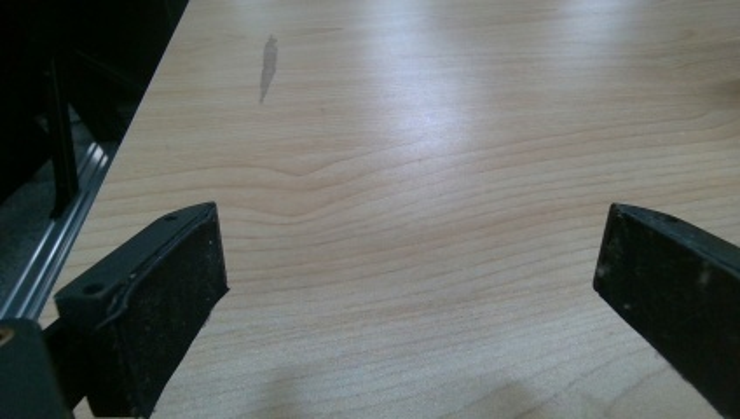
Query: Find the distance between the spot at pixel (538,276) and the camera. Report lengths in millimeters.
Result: I'd estimate 139 mm.
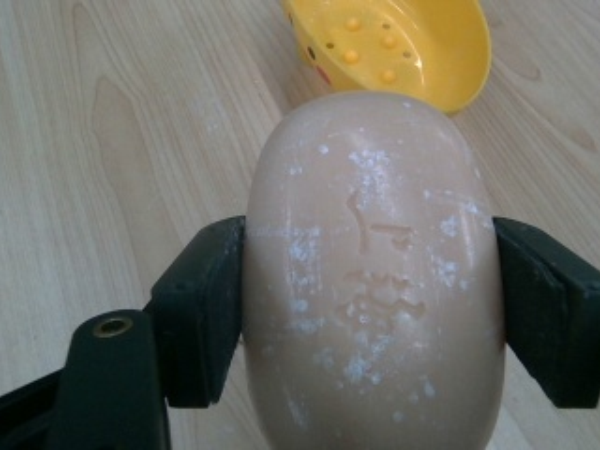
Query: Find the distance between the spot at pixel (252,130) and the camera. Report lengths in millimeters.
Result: I'd estimate 214 mm.
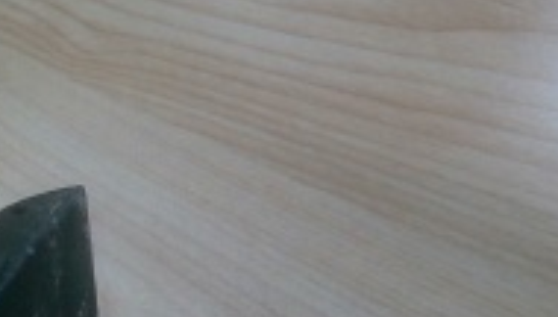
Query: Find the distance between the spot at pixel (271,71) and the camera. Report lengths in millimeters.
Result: I'd estimate 168 mm.
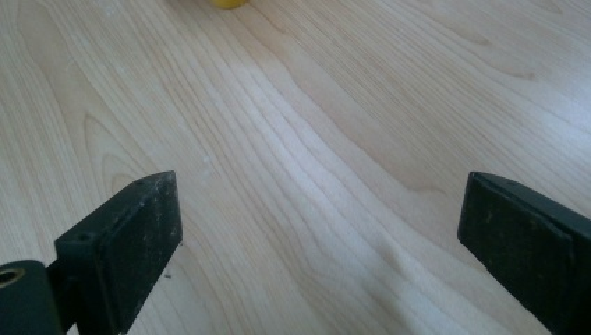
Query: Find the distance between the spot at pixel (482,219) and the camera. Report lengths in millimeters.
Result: I'd estimate 84 mm.
